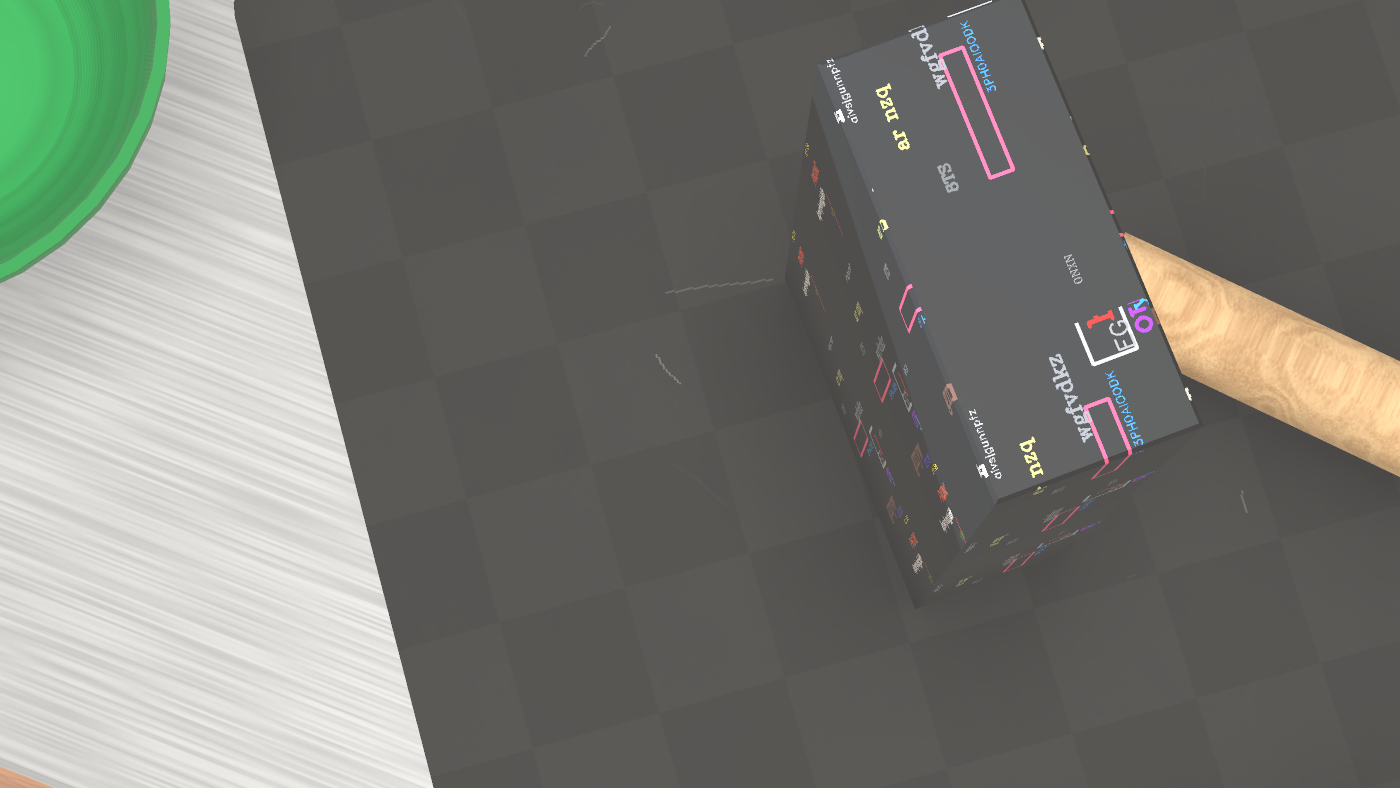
<question>camera to point 144,15 longer than camera to point 957,342? Write 1 for yes and 0 for no.</question>
<answer>1</answer>
<question>How far away does point 104,614 sit from the point where this was shot? Give it in inches.</question>
<answer>About 24.6 in from the camera.</answer>
<question>depth of point 700,21
Give it in inches.</question>
<answer>25.7 in or so.</answer>
<question>How far away does point 839,493 sit from the point where this was shot? Give it in inches.</question>
<answer>Approximately 24.8 in.</answer>
<question>What's the depth to point 1278,598? Give it in inches.</question>
<answer>Maybe 24.6 in.</answer>
<question>What distance is point 1088,134 from the camera at? Give it in inches.</question>
<answer>Its depth is about 25.5 in.</answer>
